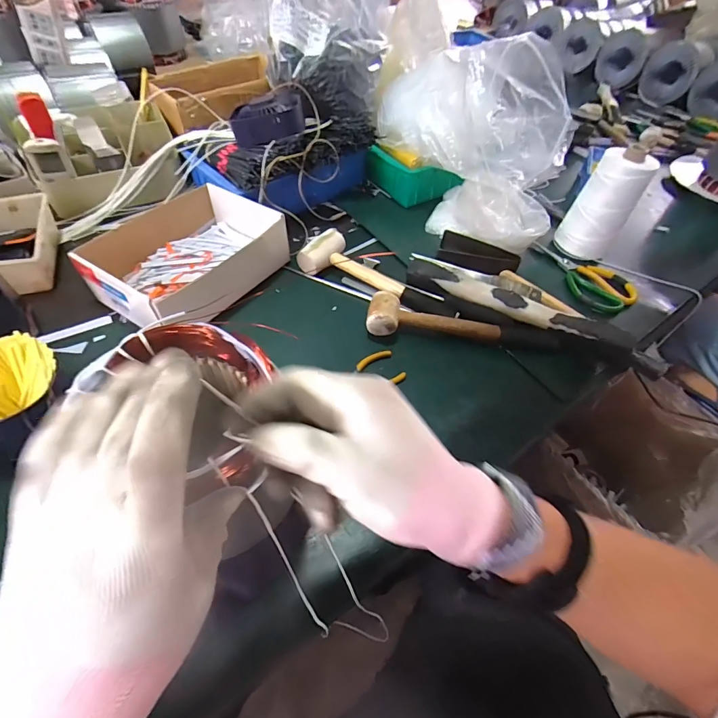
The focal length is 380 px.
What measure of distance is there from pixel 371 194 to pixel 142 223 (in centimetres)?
43.8

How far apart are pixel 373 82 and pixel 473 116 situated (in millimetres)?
259

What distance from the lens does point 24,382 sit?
0.393m

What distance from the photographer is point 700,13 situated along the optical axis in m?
1.350

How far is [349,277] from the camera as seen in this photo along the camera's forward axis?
60.0 cm

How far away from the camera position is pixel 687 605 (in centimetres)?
24.8

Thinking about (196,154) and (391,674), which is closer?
(391,674)

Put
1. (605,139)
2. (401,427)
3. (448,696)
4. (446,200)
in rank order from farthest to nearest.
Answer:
1. (605,139)
2. (446,200)
3. (448,696)
4. (401,427)

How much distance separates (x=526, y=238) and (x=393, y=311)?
0.289 meters

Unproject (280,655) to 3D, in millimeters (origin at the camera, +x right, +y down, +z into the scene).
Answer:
(-68, 256, 327)

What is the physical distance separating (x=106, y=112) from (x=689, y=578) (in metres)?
0.984

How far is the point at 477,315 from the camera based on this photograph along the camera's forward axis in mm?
545

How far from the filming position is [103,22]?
0.889m

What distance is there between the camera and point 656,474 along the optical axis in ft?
3.227

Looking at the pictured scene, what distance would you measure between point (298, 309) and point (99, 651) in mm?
459

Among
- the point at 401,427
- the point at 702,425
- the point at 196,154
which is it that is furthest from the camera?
the point at 702,425

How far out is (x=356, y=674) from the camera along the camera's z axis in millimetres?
857

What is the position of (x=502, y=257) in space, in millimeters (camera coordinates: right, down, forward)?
(234, -165, 618)

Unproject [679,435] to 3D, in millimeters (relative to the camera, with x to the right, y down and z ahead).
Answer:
(749, 178, 886)

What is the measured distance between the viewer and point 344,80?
675 mm

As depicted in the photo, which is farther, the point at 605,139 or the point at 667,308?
the point at 605,139

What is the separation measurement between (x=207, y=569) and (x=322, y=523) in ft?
0.209

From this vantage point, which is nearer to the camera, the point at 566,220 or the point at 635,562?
the point at 635,562
